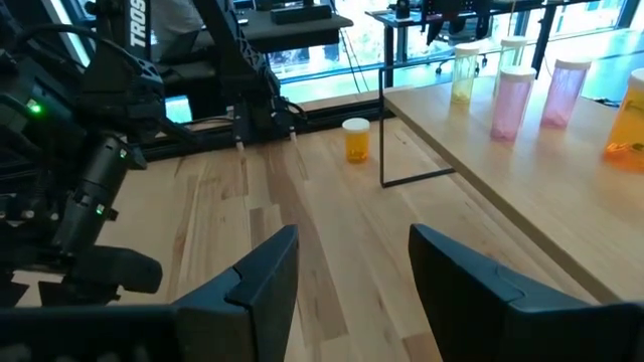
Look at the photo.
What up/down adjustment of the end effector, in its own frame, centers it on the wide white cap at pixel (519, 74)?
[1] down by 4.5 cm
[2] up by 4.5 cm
[2]
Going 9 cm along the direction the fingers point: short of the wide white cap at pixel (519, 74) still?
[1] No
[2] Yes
[2]
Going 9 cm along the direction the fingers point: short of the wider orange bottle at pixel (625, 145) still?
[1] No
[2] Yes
[2]
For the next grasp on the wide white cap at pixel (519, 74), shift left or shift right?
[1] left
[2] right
[2]
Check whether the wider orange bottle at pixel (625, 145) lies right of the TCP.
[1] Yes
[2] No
[1]
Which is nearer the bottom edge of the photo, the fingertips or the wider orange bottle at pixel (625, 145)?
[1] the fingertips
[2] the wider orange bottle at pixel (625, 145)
[1]
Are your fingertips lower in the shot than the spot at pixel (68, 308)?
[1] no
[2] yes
[1]
